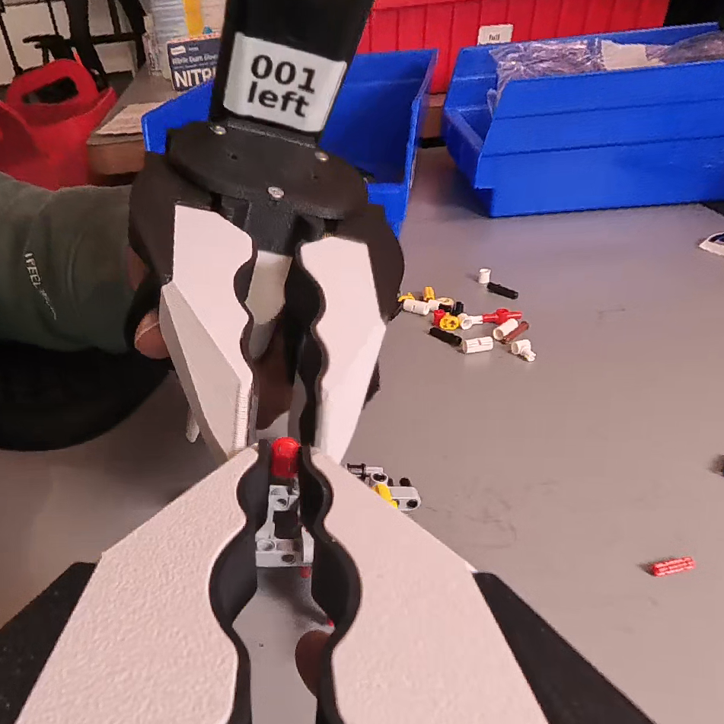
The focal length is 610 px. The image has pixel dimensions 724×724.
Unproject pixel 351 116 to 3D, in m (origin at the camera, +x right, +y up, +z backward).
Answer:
(-0.020, 0.255, -0.760)

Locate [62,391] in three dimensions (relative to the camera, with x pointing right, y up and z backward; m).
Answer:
(-0.165, -0.017, -0.324)

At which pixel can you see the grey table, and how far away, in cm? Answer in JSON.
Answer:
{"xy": [717, 683], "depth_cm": 19.4}

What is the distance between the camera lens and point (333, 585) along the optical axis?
9.9 cm

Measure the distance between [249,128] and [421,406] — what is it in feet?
0.519

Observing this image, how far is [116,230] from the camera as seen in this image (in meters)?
0.324

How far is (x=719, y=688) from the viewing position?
19.2cm

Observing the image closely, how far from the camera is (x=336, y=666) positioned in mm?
71

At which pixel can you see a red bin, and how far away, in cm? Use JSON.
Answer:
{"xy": [524, 1], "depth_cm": 85.1}

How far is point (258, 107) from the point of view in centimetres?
25.3

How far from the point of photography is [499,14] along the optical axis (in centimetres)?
85.1

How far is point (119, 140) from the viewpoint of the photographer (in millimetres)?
762

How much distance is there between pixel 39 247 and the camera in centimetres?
33.1

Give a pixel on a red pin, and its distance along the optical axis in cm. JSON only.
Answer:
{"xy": [284, 454], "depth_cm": 14.1}
